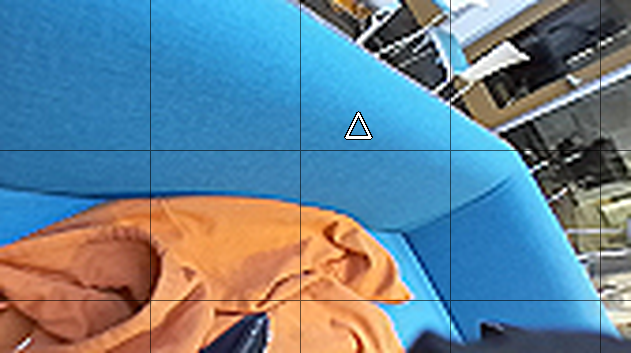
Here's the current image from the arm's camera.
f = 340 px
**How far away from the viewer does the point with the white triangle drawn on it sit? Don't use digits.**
four hundred sixty-eight millimetres

